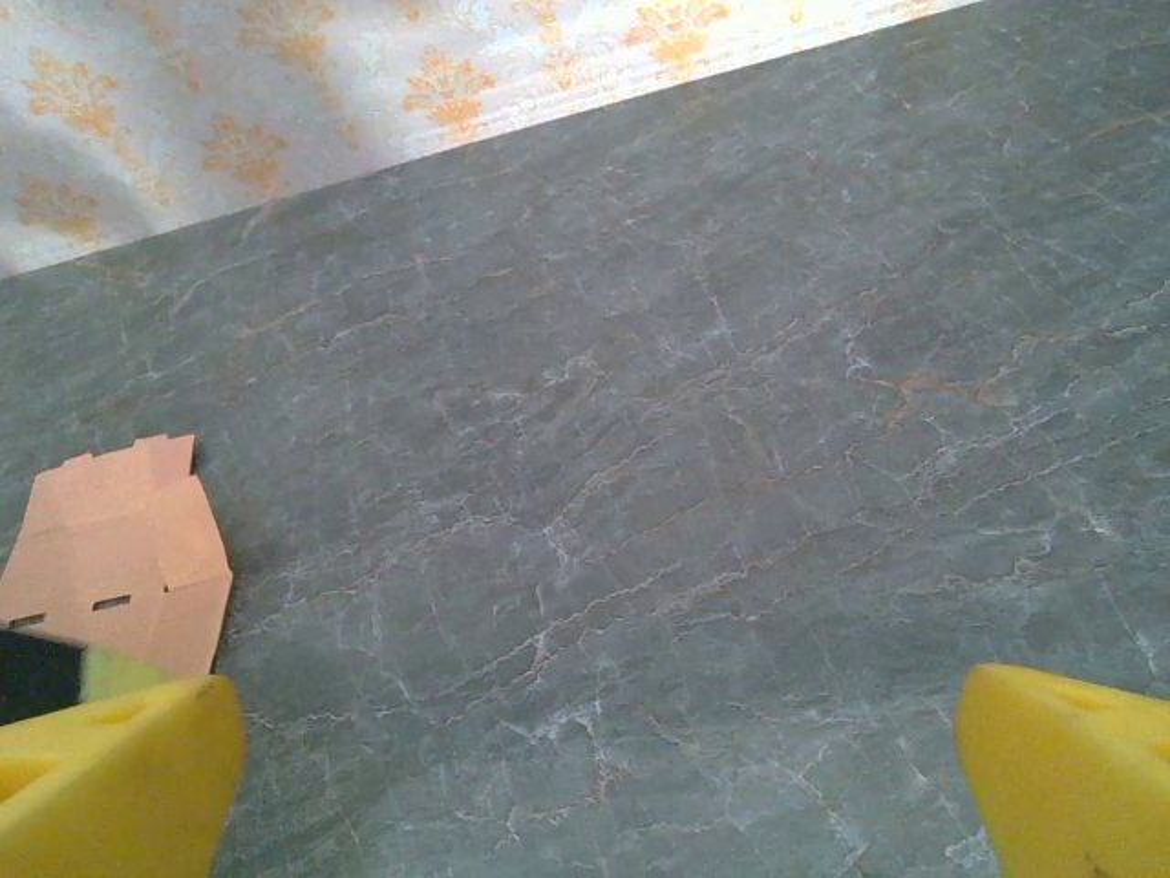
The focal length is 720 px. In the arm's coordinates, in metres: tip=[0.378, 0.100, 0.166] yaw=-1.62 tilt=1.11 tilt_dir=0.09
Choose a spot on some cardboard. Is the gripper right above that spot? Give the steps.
Cardboard: pixel (119, 567)
Spot straight below the gripper: (729, 845)
Offset right in the image ~ -0.270 m
Offset up in the image ~ 0.120 m
Image right, in the arm's axes = (cos(yaw), sin(yaw)) = (cos(-1.62), sin(-1.62)) = (-0.049, -0.999)
Image up, in the arm's axes = (-sin(yaw), cos(yaw)) = (0.999, -0.049)
Move = offset right * image right + offset up * image up = -0.270 * (-0.049, -0.999) + 0.120 * (0.999, -0.049) = (0.133, 0.264) m
Goal = tip + move = (0.378, 0.100) + (0.133, 0.264) = (0.511, 0.364) m
Distance to move = sqrt(0.133**2 + 0.264**2) = 0.296 m
Lined up (within 0.02 m)? 0.296 >= 0.02, so no
